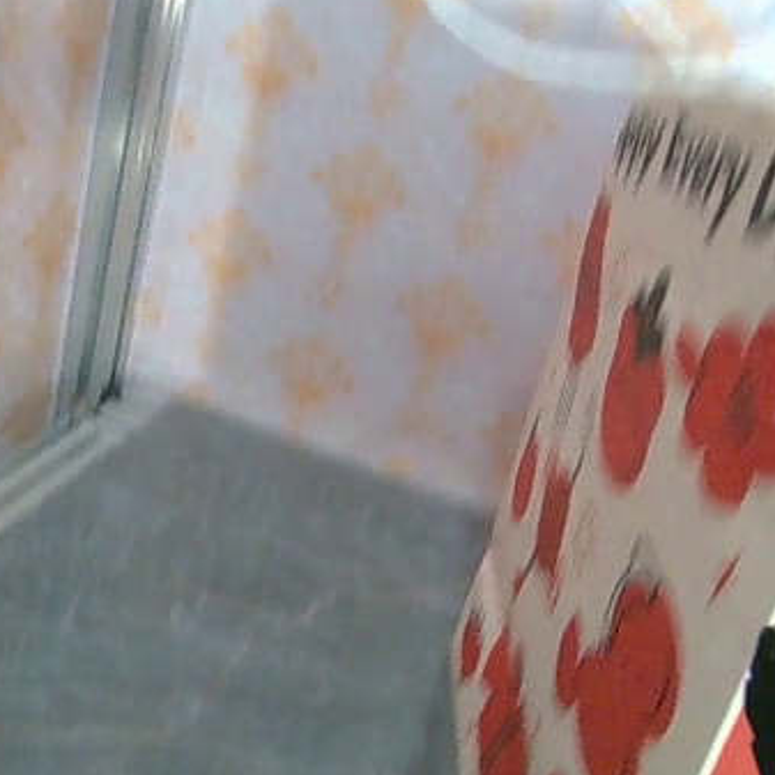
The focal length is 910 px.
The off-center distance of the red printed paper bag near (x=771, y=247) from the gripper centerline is 93 mm right.
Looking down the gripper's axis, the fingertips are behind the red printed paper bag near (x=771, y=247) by 101 mm.
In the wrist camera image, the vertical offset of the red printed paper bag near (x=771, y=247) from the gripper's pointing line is 11 mm up.
